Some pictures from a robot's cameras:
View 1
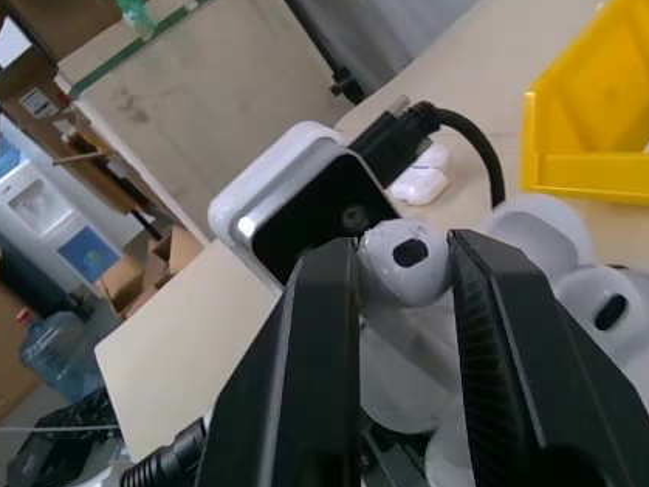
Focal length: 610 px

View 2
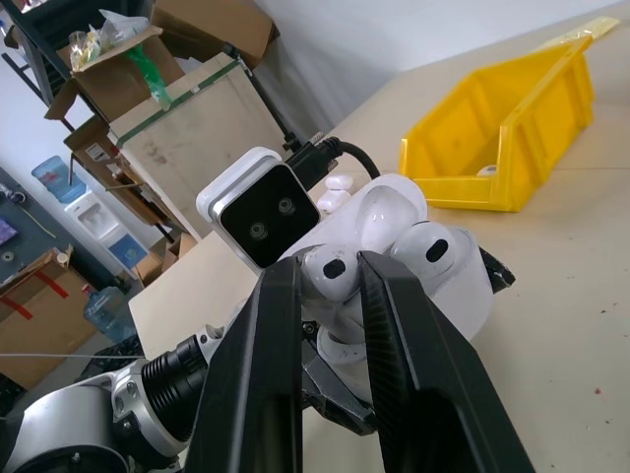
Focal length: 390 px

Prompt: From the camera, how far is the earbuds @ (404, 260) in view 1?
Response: About 0.100 m from the camera.

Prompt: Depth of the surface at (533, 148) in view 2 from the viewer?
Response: The camera is 0.328 m from the surface at (533, 148) in view 2.

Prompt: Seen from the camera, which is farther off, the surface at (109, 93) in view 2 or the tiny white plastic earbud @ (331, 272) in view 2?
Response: The farther one is the surface at (109, 93) in view 2.

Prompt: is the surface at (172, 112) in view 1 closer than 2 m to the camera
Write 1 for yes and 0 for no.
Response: 1

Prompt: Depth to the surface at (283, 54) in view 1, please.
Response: I'd say 1.229 m.

